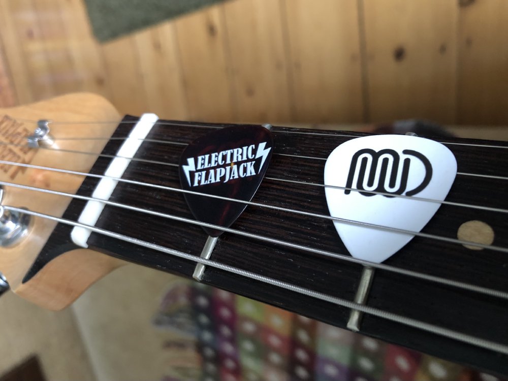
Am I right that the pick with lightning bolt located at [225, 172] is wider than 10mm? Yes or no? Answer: yes
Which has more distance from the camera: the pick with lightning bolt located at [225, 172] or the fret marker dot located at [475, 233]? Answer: the pick with lightning bolt
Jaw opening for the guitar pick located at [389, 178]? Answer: about 27mm
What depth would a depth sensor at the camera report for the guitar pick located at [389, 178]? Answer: about 119mm
